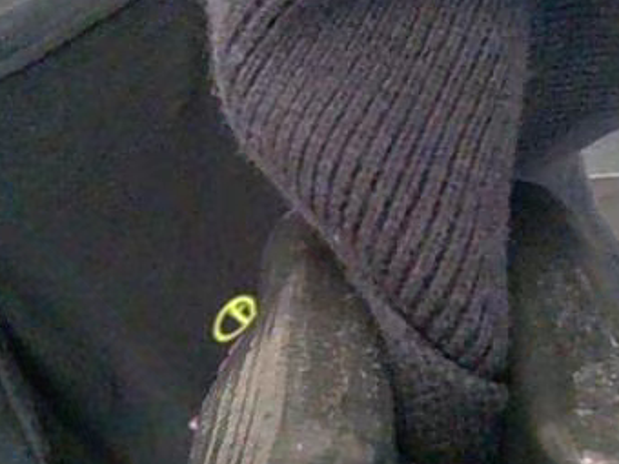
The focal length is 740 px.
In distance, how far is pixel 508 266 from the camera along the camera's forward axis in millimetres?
65

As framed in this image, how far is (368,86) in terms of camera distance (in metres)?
0.059

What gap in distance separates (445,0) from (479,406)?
0.033m

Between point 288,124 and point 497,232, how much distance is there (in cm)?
2.0

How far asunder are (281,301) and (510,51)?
0.095 ft

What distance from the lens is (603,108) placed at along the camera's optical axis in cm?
7.7

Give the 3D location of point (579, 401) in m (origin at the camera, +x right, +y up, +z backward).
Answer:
(0.020, -0.013, -0.054)

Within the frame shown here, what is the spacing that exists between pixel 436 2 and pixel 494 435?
3.6 cm

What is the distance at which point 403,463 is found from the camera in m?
0.064

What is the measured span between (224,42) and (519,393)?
0.038 m

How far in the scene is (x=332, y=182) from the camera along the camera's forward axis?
6.1cm

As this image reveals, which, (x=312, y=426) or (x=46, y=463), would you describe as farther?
(x=46, y=463)

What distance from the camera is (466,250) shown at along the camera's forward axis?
0.059 meters

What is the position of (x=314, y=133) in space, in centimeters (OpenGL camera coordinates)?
(0.0, 0.8, -6.1)

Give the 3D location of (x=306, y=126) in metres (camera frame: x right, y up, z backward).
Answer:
(0.000, 0.009, -0.061)

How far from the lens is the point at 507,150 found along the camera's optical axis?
6.0cm

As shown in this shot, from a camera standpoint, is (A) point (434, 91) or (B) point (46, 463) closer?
(A) point (434, 91)

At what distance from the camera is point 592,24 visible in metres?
0.068

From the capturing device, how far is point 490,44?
5.9cm
